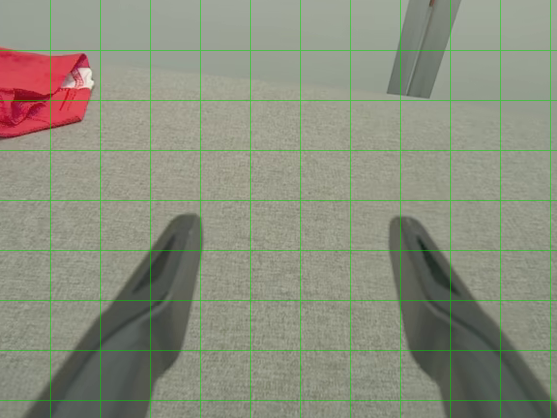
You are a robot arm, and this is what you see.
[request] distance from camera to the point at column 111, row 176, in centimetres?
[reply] 29.9
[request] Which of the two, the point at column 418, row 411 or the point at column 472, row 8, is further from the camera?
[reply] point at column 472, row 8
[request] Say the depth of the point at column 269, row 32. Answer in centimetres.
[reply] 73.7
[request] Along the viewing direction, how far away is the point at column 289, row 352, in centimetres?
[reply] 21.2
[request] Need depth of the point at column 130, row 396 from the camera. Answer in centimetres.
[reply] 6.9
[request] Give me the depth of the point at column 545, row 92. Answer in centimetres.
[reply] 78.2
